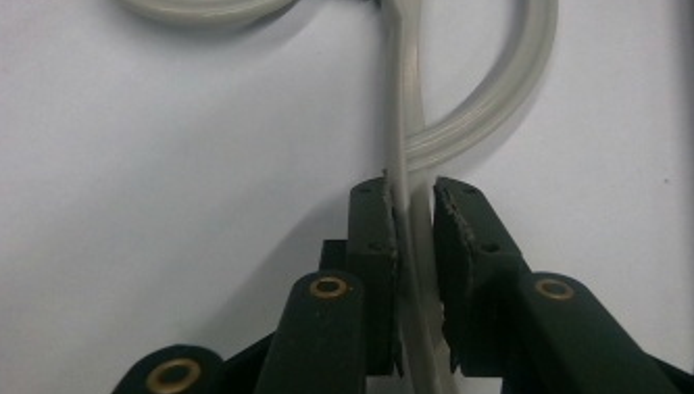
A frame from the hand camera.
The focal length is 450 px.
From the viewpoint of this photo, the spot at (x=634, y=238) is 11.8 cm away.
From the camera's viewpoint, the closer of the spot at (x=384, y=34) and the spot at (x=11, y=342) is the spot at (x=11, y=342).
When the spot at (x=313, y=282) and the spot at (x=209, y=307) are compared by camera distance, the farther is the spot at (x=209, y=307).
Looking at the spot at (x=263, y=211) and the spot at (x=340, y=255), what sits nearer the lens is the spot at (x=340, y=255).
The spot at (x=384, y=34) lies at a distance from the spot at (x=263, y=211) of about 6.2 cm.
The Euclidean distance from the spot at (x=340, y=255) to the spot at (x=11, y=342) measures 8.4 cm.
